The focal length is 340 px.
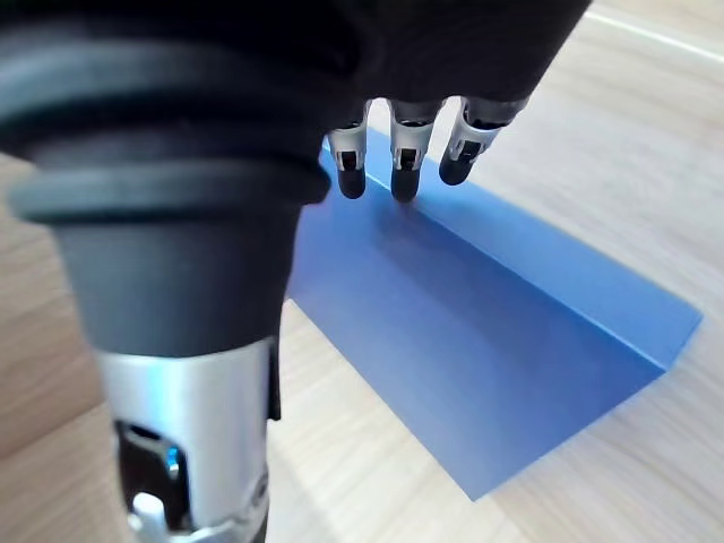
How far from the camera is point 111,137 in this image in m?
0.044

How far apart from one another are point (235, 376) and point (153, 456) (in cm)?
2.0

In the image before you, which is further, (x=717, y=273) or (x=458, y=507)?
(x=458, y=507)

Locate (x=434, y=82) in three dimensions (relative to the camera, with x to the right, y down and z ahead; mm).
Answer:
(16, -40, 66)

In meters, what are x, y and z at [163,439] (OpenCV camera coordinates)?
(-0.033, 0.027, 0.060)

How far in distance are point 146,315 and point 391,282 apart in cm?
14.8

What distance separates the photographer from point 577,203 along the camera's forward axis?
155mm

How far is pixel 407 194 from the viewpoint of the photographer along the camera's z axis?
148 millimetres

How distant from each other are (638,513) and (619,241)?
0.211m

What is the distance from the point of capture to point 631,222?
14.2 centimetres

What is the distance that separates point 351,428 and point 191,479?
33.2cm

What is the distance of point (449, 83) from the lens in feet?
0.222

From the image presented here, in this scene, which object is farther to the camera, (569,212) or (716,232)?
(569,212)

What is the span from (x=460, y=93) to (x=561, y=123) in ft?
0.369

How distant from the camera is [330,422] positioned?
37.2 centimetres

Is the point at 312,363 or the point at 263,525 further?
the point at 312,363

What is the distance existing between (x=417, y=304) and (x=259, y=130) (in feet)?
0.487

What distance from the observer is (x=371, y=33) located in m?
0.053

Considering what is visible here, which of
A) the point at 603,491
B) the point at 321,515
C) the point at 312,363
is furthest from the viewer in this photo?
the point at 312,363

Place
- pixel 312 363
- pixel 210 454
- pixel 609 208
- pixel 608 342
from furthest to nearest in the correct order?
pixel 312 363, pixel 609 208, pixel 608 342, pixel 210 454

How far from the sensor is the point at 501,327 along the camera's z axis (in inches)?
5.84

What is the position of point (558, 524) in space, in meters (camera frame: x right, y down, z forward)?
(0.183, 0.213, 0.300)

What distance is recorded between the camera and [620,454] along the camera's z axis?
0.702ft
